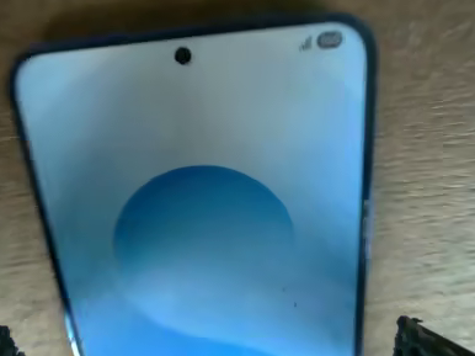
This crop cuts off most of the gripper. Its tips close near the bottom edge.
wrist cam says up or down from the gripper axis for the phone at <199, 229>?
Up
